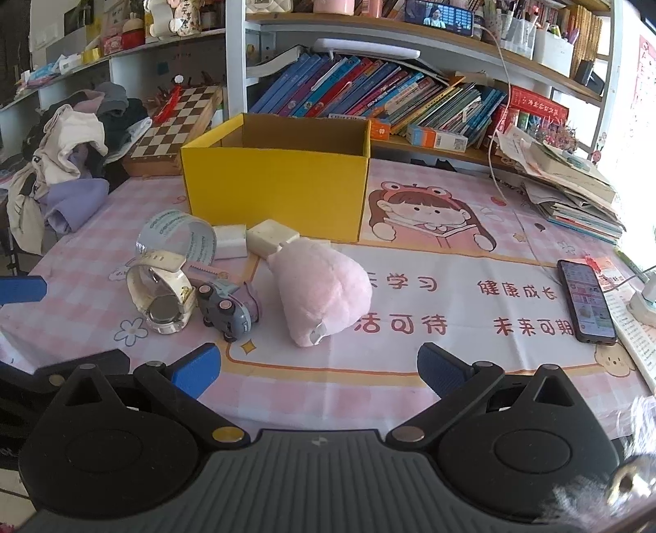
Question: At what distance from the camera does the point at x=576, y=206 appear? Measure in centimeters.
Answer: 45.5

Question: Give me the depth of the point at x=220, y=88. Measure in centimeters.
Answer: 62.8

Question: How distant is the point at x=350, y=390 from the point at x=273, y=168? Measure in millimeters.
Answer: 255

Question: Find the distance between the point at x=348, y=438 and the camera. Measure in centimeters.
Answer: 5.5

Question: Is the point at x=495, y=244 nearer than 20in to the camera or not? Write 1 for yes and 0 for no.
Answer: 1

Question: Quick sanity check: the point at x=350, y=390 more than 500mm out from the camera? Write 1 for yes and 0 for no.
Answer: 0

